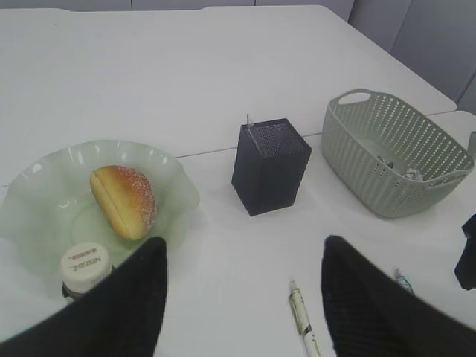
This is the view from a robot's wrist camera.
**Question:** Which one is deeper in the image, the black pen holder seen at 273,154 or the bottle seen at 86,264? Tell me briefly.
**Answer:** The black pen holder is deeper.

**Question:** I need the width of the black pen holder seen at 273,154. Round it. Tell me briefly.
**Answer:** Best guess: 9 centimeters.

